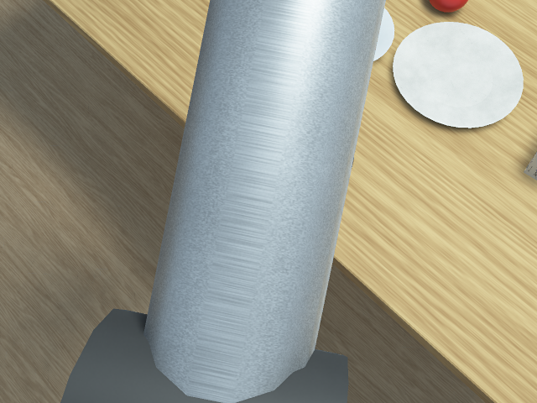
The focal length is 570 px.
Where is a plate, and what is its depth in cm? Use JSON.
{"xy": [458, 75], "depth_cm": 95.0}
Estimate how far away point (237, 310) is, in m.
0.24
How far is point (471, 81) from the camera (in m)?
0.94
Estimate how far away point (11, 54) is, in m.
1.73
